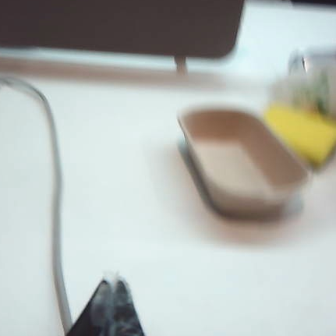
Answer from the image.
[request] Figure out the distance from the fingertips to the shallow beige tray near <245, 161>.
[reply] Around 39.2 cm.
